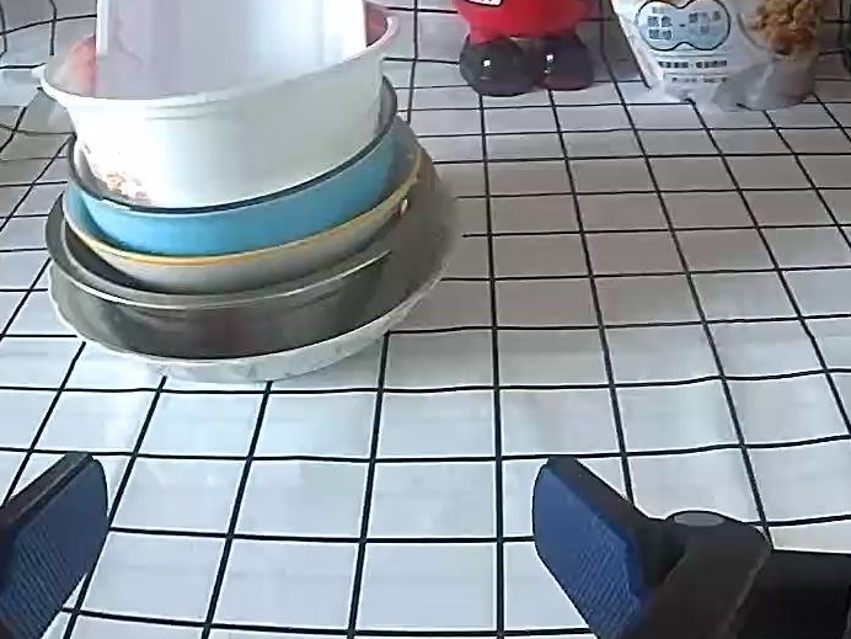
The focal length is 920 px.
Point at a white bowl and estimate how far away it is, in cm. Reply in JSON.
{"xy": [218, 148], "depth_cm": 32.2}
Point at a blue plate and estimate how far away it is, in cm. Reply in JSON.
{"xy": [273, 219], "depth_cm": 33.7}
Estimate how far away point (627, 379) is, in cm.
36.0
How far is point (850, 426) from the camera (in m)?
0.315
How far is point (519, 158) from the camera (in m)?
0.532
